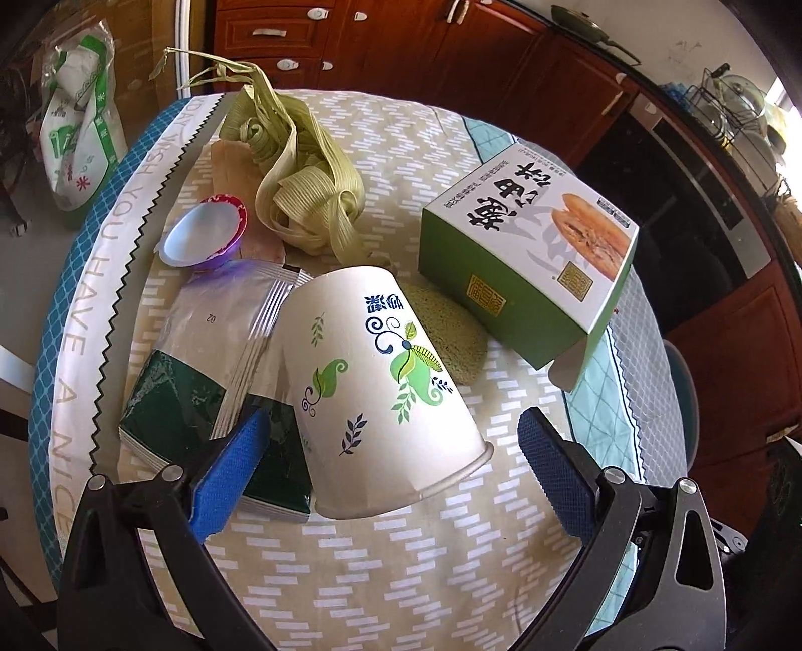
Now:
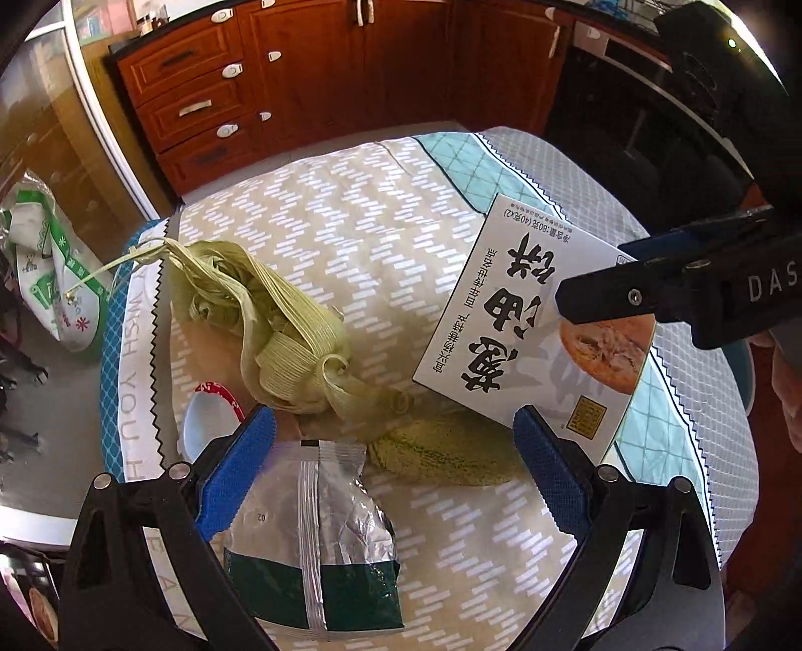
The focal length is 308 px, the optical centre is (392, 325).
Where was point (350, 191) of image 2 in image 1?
[393, 126]
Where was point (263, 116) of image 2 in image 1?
[325, 66]
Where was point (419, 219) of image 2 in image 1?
[443, 165]
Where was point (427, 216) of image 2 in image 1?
[450, 166]
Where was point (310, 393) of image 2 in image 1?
[313, 222]
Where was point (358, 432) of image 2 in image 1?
hidden
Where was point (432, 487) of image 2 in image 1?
hidden
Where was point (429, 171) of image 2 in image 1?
[463, 140]
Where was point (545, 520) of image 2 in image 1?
[488, 442]
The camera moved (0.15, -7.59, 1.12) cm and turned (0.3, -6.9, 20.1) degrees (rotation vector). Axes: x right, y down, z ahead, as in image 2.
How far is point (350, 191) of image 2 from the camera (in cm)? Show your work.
In image 1: (393, 126)
Lens distortion: too large to triangulate
Depth by eye ≈ 26.9 cm
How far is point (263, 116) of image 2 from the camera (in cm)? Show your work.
In image 1: (325, 66)
Lens distortion: too large to triangulate
Depth by eye ≈ 85.4 cm
